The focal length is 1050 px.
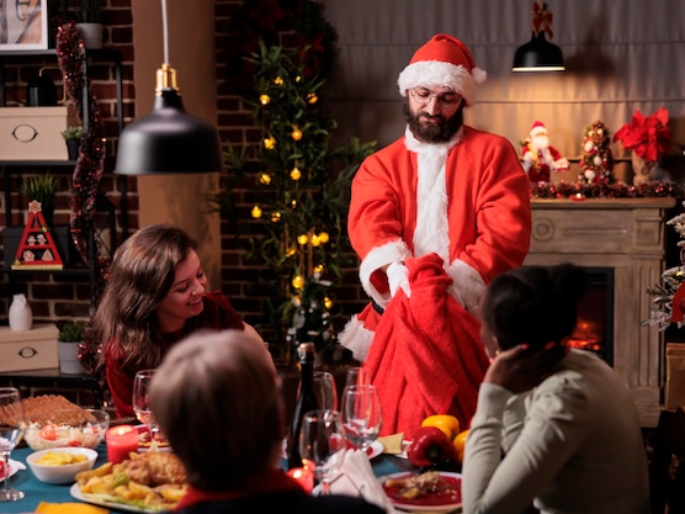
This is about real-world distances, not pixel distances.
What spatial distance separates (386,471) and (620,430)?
1.54ft

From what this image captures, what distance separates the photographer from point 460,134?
3.76 meters

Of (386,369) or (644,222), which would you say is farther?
(644,222)

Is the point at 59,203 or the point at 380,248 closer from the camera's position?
the point at 380,248

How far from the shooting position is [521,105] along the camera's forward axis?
544 cm

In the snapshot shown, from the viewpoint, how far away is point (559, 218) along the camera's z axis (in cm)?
510

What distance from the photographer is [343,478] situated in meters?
1.82

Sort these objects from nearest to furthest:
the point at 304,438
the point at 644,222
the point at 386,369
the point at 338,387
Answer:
1. the point at 304,438
2. the point at 386,369
3. the point at 338,387
4. the point at 644,222

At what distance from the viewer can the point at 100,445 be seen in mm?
2290

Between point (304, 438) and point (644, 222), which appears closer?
point (304, 438)

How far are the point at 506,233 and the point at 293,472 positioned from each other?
177cm

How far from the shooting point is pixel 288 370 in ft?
17.1

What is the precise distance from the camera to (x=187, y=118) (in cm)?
204

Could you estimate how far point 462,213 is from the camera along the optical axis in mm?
3621

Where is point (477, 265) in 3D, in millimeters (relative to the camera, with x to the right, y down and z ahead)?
(440, 28, 3424)

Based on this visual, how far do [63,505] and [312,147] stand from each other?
342 centimetres

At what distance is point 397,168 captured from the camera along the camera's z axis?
3739 millimetres

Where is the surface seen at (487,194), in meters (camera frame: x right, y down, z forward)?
(0.50, -0.22, 3.60)

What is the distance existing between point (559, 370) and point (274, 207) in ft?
11.5

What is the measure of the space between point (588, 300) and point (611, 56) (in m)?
1.24

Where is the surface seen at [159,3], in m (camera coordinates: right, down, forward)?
(-0.83, -1.16, 4.81)

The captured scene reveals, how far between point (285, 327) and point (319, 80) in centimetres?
131

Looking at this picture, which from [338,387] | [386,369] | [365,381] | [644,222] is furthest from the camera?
[644,222]
